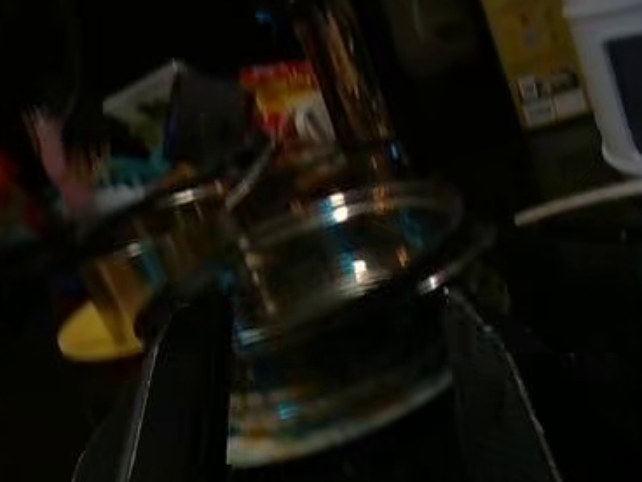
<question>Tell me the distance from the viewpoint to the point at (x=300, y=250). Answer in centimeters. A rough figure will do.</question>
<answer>Relative to the camera, the point at (x=300, y=250) sits at a depth of 40 cm.</answer>
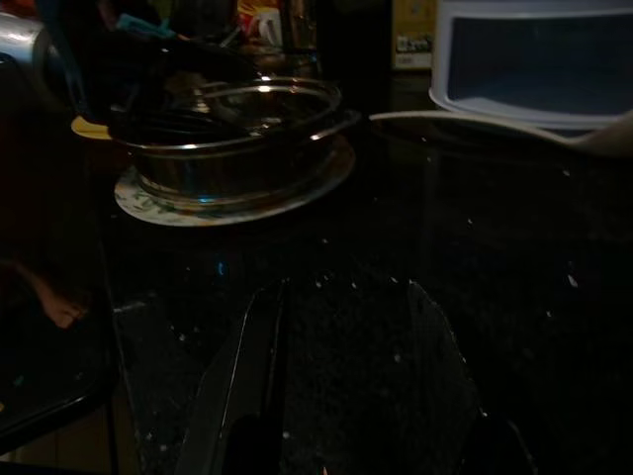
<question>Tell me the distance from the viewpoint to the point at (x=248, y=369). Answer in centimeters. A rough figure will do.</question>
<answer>Relative to the camera, the point at (x=248, y=369) sits at a depth of 7 cm.</answer>
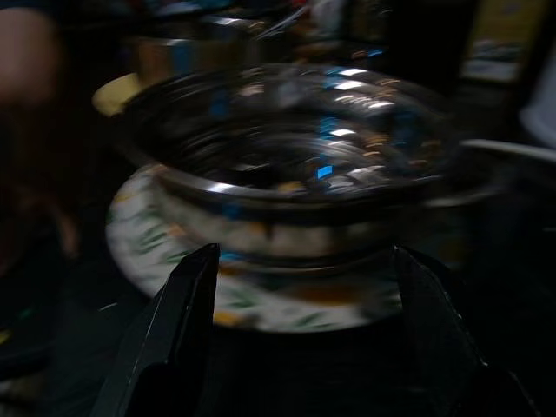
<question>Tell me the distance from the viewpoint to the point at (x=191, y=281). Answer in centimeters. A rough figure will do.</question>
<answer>Relative to the camera, the point at (x=191, y=281) sits at a depth of 8 cm.</answer>
